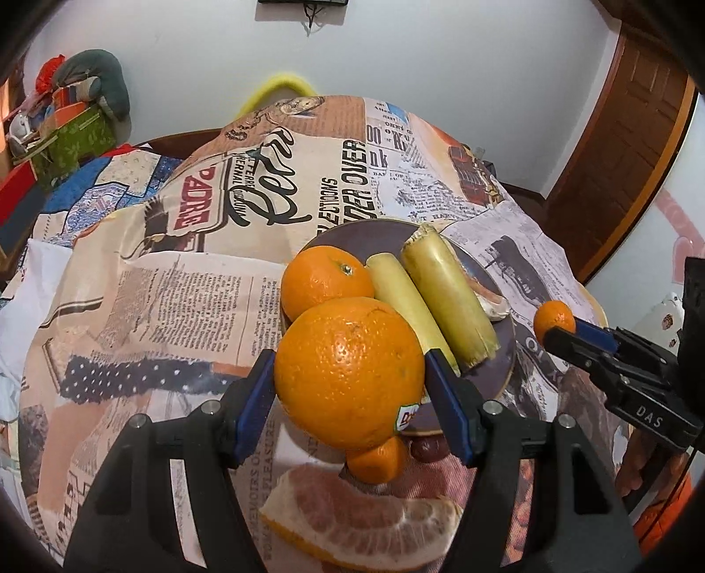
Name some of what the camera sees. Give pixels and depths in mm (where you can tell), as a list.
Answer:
- big orange (347, 370): 86 mm
- printed cloth (176, 308): 170 mm
- pomelo wedge (361, 524)
- small mandarin (378, 459): 120 mm
- dark round fruit (425, 447): 142 mm
- plate (506, 375): 179 mm

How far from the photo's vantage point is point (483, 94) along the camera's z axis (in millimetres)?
1188

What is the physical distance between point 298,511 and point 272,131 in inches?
19.54

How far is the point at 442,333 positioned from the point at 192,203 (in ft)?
0.924

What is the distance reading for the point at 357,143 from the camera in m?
0.439

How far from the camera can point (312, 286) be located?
16.0 cm

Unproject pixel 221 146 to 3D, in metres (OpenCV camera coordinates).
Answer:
(-0.265, -0.278, 0.447)

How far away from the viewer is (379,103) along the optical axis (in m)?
0.549

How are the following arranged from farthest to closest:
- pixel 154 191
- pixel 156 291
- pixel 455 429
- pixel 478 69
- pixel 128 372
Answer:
pixel 478 69 → pixel 154 191 → pixel 156 291 → pixel 128 372 → pixel 455 429

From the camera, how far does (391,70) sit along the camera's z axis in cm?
106.0

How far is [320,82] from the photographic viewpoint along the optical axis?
3.501 ft

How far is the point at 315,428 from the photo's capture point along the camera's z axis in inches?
3.49

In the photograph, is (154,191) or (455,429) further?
(154,191)

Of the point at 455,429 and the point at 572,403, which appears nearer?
the point at 455,429

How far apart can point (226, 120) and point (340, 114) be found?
1.036 metres

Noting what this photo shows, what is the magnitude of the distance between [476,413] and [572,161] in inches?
94.90

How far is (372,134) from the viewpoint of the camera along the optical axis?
0.471 metres

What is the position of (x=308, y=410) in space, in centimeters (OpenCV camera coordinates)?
(-1.6, 4.4, 8.7)
